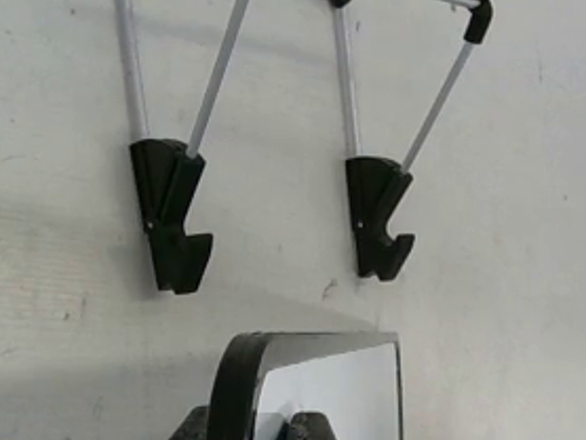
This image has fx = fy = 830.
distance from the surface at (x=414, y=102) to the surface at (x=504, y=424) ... 24 cm.
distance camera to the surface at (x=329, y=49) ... 50 cm.
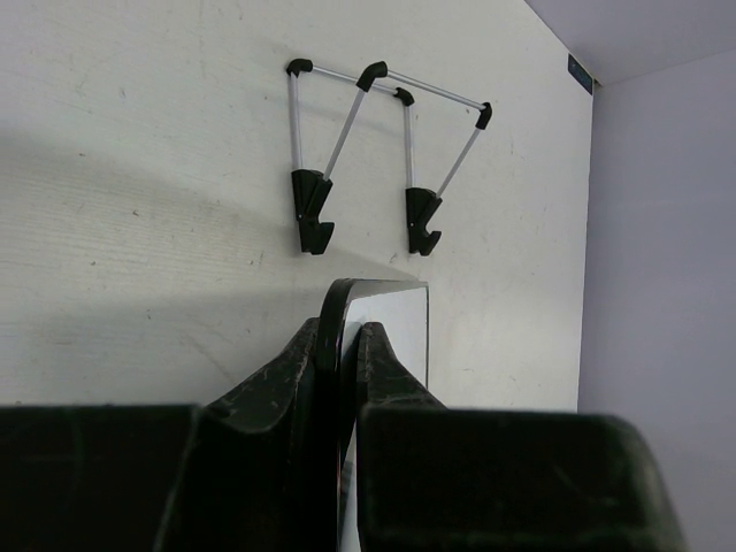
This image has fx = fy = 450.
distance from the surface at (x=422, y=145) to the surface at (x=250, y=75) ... 22 cm.
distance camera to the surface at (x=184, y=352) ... 33 cm.
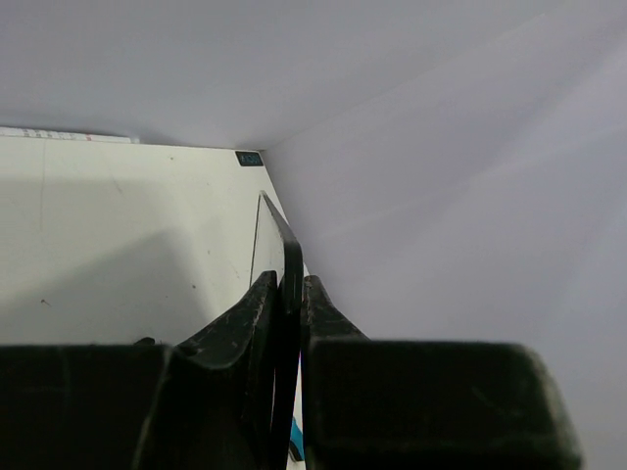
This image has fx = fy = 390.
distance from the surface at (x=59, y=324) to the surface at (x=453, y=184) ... 73 cm.
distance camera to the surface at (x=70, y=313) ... 37 cm.
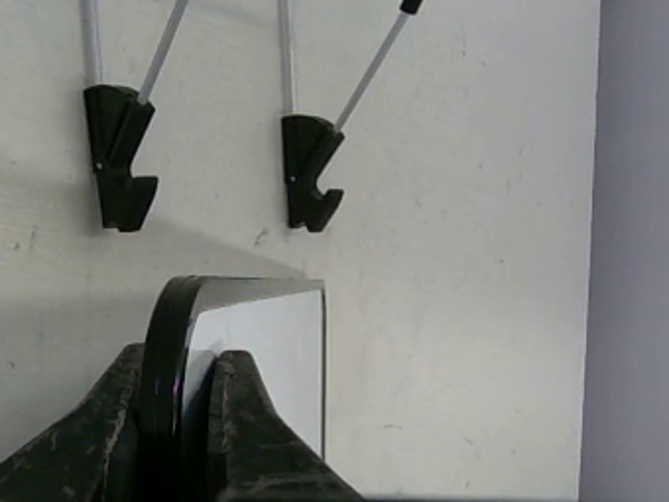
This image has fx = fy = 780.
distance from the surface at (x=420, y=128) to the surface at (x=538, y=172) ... 21 cm.
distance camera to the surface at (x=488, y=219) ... 70 cm.
